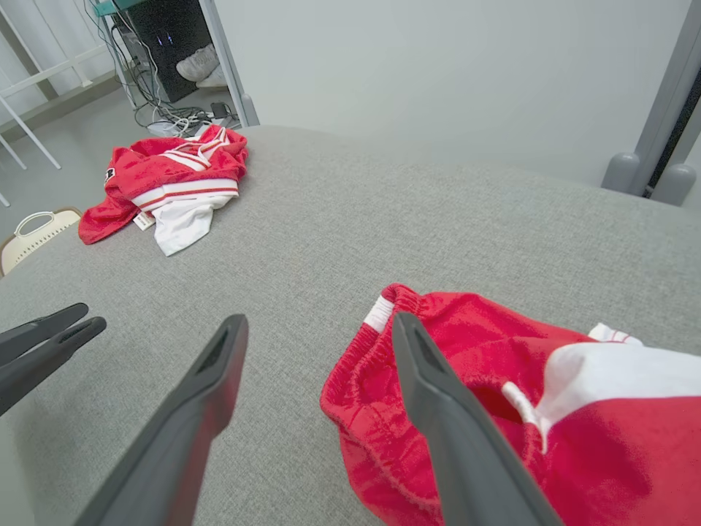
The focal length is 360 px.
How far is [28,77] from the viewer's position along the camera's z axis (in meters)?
2.50

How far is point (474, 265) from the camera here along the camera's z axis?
10.88 inches

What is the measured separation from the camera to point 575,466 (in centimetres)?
13.8

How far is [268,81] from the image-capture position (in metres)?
1.00

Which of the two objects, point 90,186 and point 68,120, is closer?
point 90,186

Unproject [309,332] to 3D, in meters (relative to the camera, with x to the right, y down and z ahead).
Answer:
(-0.029, 0.048, 0.249)

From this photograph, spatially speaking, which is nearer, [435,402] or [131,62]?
[435,402]

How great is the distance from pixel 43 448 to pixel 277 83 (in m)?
0.98

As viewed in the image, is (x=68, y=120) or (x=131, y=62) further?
(x=68, y=120)

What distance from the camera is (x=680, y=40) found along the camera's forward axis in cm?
48.1

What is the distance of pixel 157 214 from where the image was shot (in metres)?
0.36

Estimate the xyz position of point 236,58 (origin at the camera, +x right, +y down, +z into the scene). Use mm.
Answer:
(-323, -573, 1022)

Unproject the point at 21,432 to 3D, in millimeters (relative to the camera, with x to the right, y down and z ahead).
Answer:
(-252, 129, 237)

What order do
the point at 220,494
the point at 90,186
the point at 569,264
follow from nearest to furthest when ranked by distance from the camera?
the point at 220,494 → the point at 569,264 → the point at 90,186

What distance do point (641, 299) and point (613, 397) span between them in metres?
0.14

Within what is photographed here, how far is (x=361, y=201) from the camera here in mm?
364

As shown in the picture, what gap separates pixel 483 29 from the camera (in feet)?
2.01

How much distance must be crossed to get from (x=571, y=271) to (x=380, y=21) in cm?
64.6

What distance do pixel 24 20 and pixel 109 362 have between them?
3469mm

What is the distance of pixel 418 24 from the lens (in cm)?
67.2

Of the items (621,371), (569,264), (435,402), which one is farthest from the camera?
(569,264)

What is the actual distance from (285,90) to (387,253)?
0.84 meters

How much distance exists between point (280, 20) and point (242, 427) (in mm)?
925
